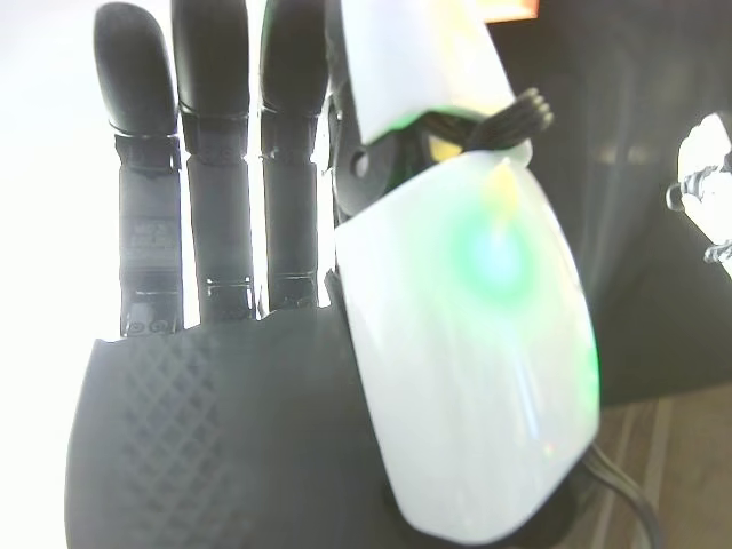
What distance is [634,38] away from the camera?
557 millimetres

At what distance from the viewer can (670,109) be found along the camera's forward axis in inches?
23.58

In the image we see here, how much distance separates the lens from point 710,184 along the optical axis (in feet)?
0.864

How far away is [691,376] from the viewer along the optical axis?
84.6 centimetres

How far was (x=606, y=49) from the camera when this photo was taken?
0.561m

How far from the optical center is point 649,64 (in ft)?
1.877
